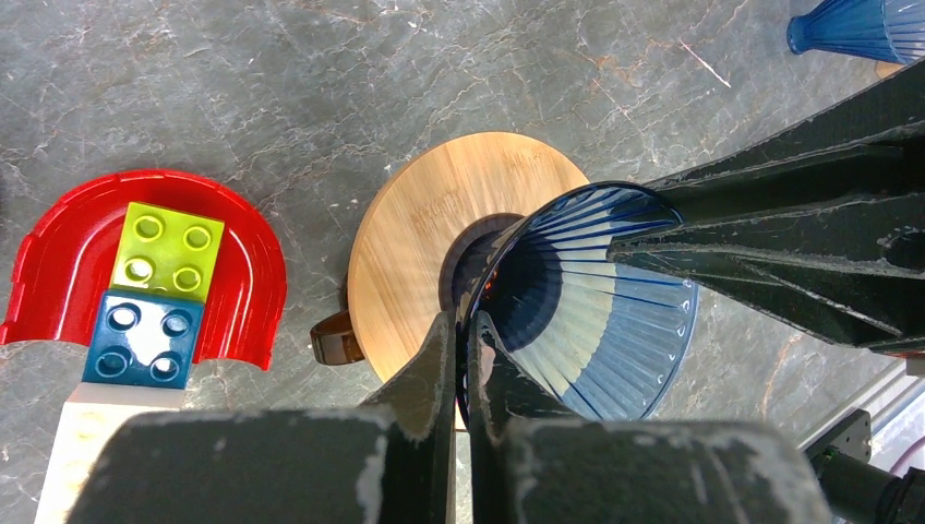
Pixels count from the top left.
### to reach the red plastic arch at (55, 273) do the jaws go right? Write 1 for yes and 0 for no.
0

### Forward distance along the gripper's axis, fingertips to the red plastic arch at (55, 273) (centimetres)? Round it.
~3 cm.

